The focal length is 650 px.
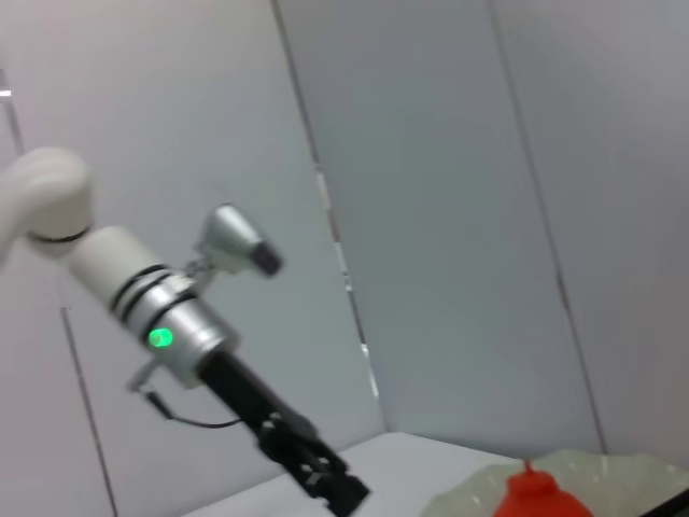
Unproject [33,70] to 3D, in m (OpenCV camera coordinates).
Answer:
(-0.400, -0.239, 0.829)

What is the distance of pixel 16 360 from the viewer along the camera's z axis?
2.581ft

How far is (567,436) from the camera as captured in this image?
0.691 metres

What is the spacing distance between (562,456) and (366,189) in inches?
18.70

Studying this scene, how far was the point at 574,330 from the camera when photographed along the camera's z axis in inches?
26.17

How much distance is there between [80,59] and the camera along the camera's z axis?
857mm

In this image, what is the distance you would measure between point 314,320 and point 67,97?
451mm

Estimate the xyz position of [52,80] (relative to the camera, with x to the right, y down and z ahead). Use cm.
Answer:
(-38.1, -22.9, 83.8)

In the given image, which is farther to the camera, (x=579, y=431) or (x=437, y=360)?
(x=437, y=360)

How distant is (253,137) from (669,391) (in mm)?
644

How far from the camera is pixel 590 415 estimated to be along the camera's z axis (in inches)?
26.07

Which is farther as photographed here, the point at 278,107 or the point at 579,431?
the point at 278,107

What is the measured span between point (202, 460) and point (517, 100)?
1.978ft

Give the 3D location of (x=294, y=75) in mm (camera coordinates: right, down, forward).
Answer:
(-89, -285, 1012)

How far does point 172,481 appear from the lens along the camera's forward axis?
856 millimetres

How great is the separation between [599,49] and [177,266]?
583 millimetres

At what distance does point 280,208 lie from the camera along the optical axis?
972 mm

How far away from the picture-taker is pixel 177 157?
90.4 centimetres

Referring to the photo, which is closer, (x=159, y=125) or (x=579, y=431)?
(x=579, y=431)

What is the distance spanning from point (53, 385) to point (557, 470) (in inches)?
23.26

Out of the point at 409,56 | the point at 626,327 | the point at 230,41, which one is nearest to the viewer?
the point at 626,327

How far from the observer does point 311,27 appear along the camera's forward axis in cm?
96.4

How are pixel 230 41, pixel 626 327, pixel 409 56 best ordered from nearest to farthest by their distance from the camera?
pixel 626 327
pixel 409 56
pixel 230 41
